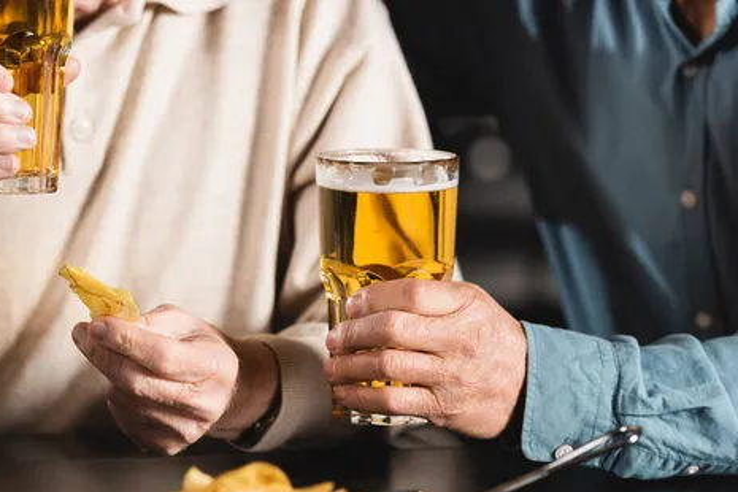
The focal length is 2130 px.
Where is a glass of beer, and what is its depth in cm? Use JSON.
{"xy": [383, 229], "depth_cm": 114.0}
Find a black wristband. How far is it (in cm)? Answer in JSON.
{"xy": [261, 424], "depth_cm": 127.6}
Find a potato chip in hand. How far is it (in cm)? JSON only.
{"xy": [100, 295], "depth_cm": 113.4}
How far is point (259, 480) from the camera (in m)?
0.970
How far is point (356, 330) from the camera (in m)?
1.142
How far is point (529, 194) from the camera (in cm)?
155.5
